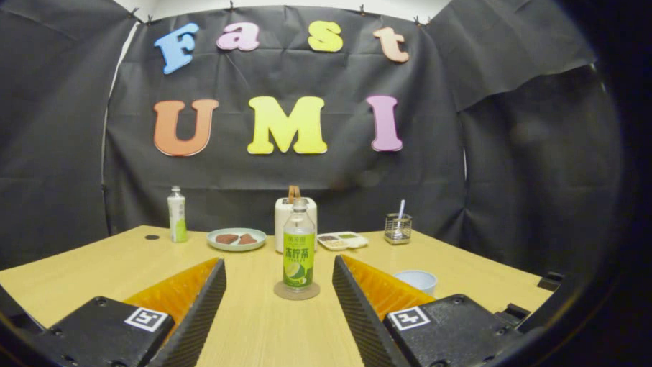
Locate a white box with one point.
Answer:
(282,214)

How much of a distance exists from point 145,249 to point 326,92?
96.3 cm

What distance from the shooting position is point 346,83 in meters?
0.95

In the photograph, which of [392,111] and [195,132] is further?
[392,111]

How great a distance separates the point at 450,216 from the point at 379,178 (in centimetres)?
45.5

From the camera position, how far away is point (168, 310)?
7.0 centimetres

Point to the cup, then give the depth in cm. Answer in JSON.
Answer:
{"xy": [416, 281], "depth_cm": 29.5}

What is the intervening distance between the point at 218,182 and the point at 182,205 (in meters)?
0.24

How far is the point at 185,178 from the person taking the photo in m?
0.80

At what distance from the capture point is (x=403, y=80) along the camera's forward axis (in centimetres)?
100.3

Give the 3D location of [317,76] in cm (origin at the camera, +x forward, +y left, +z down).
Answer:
(92.5, 2.0, -53.8)

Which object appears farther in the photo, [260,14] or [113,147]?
[260,14]

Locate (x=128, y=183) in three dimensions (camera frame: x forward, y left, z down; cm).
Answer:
(71.5, 82.3, 2.0)

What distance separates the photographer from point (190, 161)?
0.81 meters

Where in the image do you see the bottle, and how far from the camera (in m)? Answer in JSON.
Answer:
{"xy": [299, 248], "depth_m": 0.395}

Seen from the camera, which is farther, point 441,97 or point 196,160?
point 441,97

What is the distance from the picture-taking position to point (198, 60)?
79.7 centimetres

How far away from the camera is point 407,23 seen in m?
1.03

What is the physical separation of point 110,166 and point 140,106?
0.34m

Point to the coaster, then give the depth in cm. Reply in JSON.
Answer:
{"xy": [297, 291], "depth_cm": 39.1}

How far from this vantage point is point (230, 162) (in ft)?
2.79
